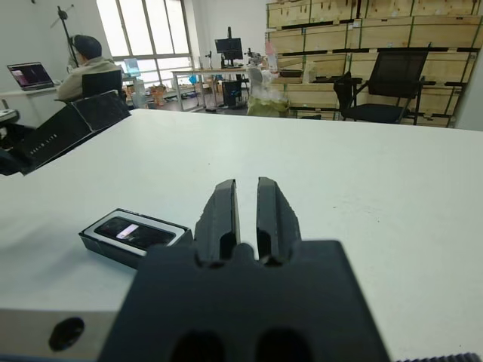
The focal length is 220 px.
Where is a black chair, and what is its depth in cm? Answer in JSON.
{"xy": [386, 87], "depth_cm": 193.1}
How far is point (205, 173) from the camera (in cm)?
38.4
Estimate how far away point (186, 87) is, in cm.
407.7
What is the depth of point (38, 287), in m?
0.20
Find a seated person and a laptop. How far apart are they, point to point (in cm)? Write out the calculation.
Seated person: at (87, 64), depth ≈ 183.0 cm
Laptop: at (30, 75), depth ≈ 193.9 cm
Gap in the image plane ≈ 63.1 cm
Depth gap = 193.9 - 183.0 = 10.9 cm
Total distance = √(gap in the image plane² + depth gap²) = √(63.1² + 10.9²) = 64.0 cm
